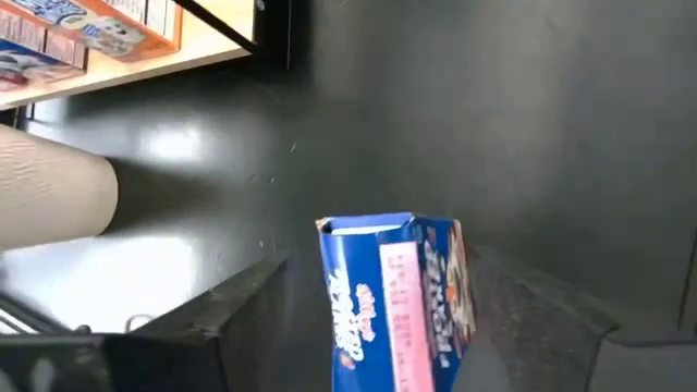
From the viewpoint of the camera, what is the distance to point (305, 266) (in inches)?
11.10

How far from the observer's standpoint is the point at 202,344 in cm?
3.5

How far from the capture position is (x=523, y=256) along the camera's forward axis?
22.2cm

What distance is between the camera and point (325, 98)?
0.283m

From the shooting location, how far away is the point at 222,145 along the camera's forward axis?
32.3cm

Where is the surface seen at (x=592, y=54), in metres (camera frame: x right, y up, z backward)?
(0.147, 0.088, -0.213)

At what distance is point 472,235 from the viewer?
0.769 feet

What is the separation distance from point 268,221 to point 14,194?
21.2 centimetres

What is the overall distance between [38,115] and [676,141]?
2.105ft

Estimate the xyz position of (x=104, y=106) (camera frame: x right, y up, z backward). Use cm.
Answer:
(-28.1, 10.6, -39.6)

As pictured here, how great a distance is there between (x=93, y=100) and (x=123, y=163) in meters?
0.098

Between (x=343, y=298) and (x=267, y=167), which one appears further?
(x=267, y=167)

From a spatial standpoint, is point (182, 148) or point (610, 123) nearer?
point (610, 123)

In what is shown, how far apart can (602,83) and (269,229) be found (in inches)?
10.05

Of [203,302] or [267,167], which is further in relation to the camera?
[267,167]

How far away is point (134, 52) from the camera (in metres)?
0.292

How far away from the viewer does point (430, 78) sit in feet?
0.823
